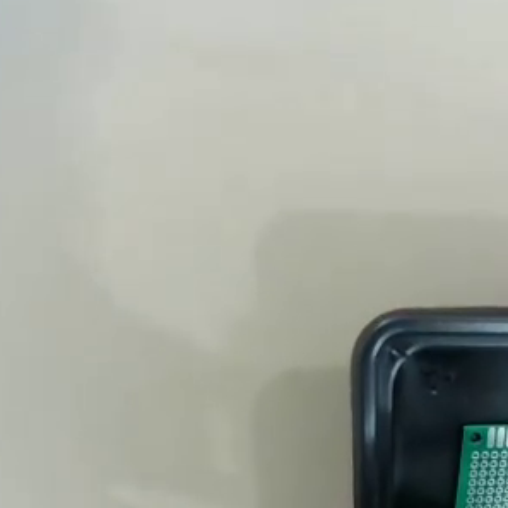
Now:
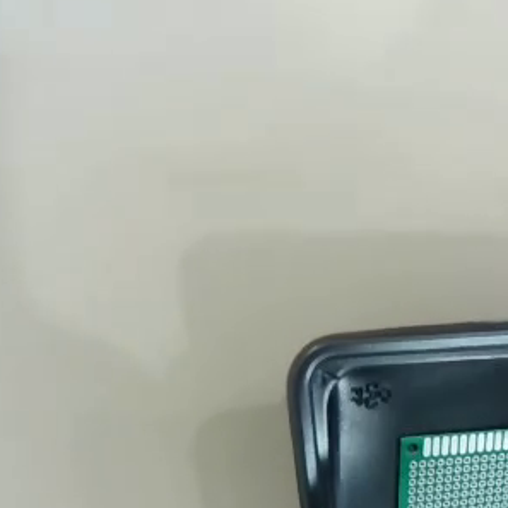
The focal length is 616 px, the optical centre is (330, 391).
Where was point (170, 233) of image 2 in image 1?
[180, 119]
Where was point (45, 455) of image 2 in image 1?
[28, 361]
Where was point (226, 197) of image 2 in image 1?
[245, 83]
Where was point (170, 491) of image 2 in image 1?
[161, 409]
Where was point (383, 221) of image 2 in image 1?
[419, 120]
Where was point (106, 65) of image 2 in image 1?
out of view
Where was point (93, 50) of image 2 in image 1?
out of view
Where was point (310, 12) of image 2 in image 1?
out of view
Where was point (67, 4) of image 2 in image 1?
out of view
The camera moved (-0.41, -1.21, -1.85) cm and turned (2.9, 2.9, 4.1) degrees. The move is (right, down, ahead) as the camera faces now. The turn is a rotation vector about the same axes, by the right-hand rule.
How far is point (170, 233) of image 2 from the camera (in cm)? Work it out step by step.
Match in image 1: (180, 119)
Lens distortion: too large to triangulate
Depth by eye ≈ 14.1 cm
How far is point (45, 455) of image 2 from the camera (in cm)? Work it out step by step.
Match in image 1: (28, 361)
Lens distortion: too large to triangulate
Depth by eye ≈ 15.3 cm
